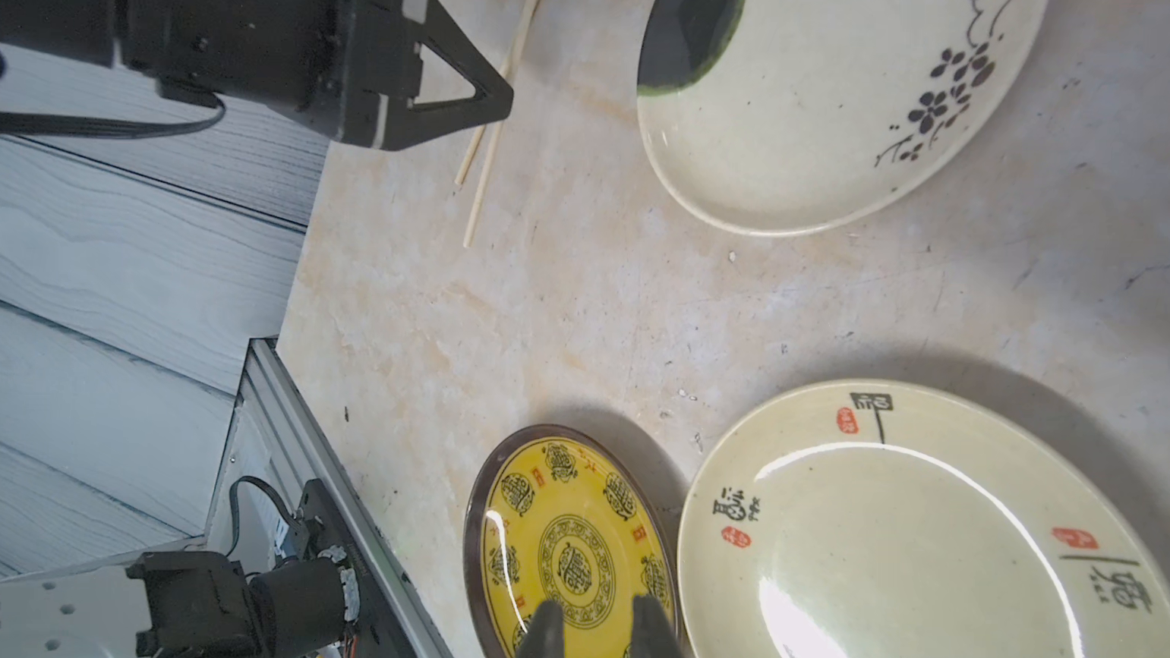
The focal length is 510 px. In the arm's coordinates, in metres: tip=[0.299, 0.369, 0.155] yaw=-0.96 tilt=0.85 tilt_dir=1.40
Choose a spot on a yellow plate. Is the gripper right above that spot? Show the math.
Yellow plate: pixel (560, 538)
Where the gripper would land: (820, 486)
Offset right in the picture ≈ -0.139 m
Offset up in the picture ≈ -0.045 m
Picture right, in the arm's axes = (cos(yaw), sin(yaw)) = (cos(-0.96), sin(-0.96)) = (0.574, -0.819)
Picture up, in the arm's axes = (-sin(yaw), cos(yaw)) = (0.819, 0.574)
Move = offset right × picture right + offset up × picture up = -0.139 × (0.574, -0.819) + (-0.045) × (0.819, 0.574) = (-0.117, 0.088) m
New position = tip + move = (0.299, 0.369) + (-0.117, 0.088) = (0.182, 0.457) m
Length of the move = √((-0.117)² + 0.088²) = 0.146 m
Lined up (within 0.02 m)? 0.146 ≥ 0.02, so no
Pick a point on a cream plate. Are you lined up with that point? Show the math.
Cream plate: pixel (920, 588)
Where the gripper would land: (820, 486)
Offset right in the picture ≈ 0.032 m
Offset up in the picture ≈ -0.029 m
Picture right, in the arm's axes = (cos(yaw), sin(yaw)) = (cos(-0.96), sin(-0.96)) = (0.574, -0.819)
Picture up, in the arm's axes = (-sin(yaw), cos(yaw)) = (0.819, 0.574)
Move = offset right × picture right + offset up × picture up = 0.032 × (0.574, -0.819) + (-0.029) × (0.819, 0.574) = (-0.005, -0.043) m
New position = tip + move = (0.299, 0.369) + (-0.005, -0.043) = (0.294, 0.326) m
Length of the move = √((-0.005)² + (-0.043)²) = 0.043 m
Lined up (within 0.02 m)? 0.043 ≥ 0.02, so no
